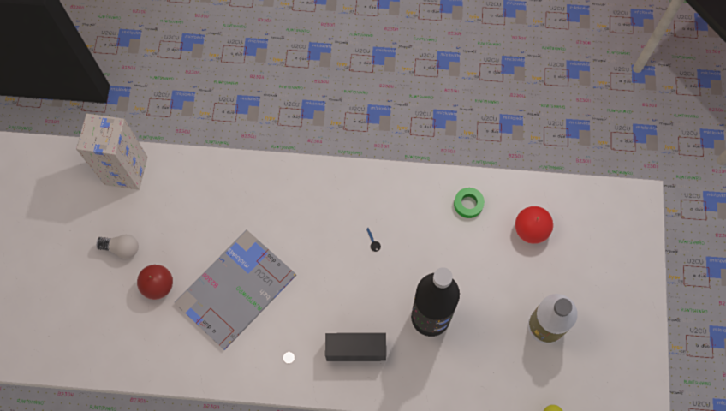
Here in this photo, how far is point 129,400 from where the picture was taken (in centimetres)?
242.6

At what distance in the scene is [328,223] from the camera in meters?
1.76

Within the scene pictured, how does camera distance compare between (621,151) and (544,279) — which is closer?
(544,279)

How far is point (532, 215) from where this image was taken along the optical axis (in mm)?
1696

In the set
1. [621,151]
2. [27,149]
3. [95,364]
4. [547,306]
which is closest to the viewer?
[547,306]

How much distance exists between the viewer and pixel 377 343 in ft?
5.32

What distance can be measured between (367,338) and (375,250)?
7.67 inches

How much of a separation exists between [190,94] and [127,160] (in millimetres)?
1078

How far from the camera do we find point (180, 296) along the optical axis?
5.594 feet

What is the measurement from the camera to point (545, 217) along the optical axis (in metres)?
1.70

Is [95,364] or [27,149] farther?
[27,149]

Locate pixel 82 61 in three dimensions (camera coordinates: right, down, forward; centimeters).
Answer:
(-79.0, -40.6, 249.3)

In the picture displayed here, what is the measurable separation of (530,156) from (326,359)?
123.9 centimetres

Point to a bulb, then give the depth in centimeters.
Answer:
(119, 245), 170.3 centimeters

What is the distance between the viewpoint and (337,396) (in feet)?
5.41

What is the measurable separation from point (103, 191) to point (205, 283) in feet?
0.97

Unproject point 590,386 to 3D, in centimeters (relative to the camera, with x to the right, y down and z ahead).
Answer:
(42.5, 33.8, 165.3)

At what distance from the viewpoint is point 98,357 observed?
66.04 inches
